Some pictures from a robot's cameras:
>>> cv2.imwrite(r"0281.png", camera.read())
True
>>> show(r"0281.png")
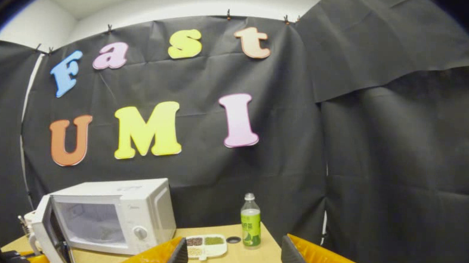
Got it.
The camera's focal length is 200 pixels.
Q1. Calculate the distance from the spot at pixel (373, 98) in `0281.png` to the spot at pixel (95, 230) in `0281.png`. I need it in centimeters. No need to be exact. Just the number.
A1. 129

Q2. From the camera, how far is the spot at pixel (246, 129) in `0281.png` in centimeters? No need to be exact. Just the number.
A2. 93

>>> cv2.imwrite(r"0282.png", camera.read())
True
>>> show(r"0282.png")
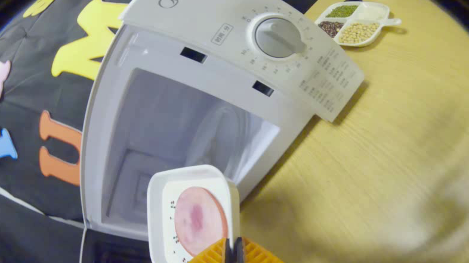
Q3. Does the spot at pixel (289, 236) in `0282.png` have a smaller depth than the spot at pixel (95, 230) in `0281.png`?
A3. yes

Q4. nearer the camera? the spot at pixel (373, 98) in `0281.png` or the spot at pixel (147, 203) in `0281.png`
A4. spot at pixel (147, 203) in `0281.png`

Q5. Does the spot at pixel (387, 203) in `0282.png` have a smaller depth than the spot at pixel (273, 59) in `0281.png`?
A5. yes

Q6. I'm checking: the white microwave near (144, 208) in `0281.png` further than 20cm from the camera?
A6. yes

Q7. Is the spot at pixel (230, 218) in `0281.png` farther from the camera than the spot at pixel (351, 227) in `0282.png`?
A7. yes

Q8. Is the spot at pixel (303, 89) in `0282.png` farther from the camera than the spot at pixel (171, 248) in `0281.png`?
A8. yes

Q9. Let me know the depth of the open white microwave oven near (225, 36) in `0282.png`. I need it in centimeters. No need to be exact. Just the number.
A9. 13

